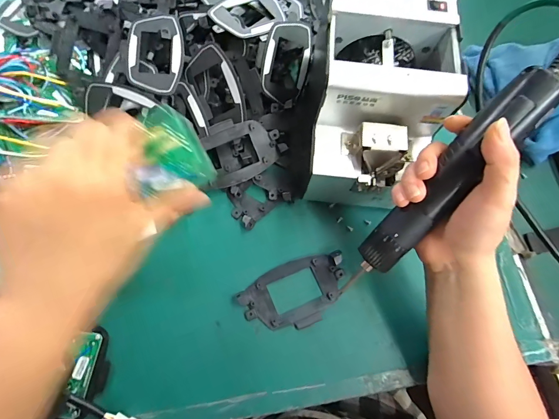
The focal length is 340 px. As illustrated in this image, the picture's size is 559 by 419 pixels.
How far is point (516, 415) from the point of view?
30.0cm

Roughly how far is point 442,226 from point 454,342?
108 mm

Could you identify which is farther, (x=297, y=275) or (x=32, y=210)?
(x=297, y=275)

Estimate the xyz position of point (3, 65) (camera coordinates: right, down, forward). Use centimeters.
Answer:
(-29.9, -15.6, 35.4)

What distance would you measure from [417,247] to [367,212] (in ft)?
0.354

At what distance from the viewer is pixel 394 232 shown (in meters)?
0.286

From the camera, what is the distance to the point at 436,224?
0.285 m

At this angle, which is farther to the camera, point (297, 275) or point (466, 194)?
point (297, 275)

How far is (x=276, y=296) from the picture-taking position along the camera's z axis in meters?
0.364

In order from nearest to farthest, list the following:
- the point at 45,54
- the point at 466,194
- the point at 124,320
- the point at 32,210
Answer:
the point at 32,210, the point at 466,194, the point at 124,320, the point at 45,54

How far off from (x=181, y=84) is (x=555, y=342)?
505 mm

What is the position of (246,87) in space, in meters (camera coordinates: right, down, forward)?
(-0.039, -0.146, 0.398)

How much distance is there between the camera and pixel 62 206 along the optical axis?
187 mm

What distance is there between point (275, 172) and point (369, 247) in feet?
0.514

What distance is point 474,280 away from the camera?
0.913ft

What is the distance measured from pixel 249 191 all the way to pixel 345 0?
22.0 centimetres

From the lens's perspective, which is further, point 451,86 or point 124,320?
point 124,320

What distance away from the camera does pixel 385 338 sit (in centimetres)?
36.4

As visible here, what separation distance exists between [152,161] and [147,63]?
0.714 ft

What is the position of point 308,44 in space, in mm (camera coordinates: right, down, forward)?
(36, -206, 419)

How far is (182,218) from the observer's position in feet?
1.256

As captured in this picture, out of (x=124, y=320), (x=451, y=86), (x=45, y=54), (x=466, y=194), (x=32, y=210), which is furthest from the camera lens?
(x=45, y=54)

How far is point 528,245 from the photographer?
15.94 inches
